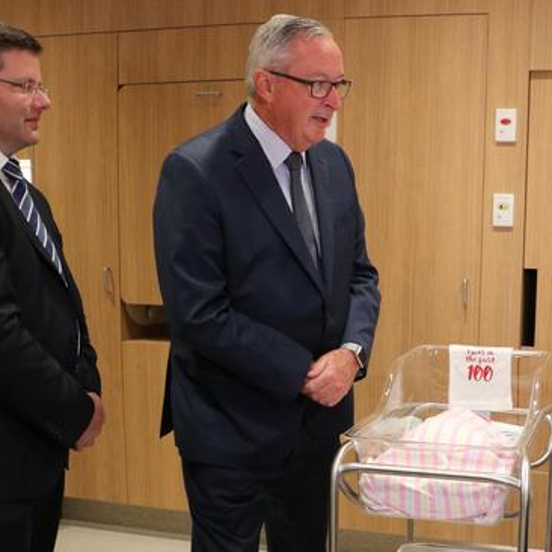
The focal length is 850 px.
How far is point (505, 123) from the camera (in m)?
3.307
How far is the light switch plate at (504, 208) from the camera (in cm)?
334.6
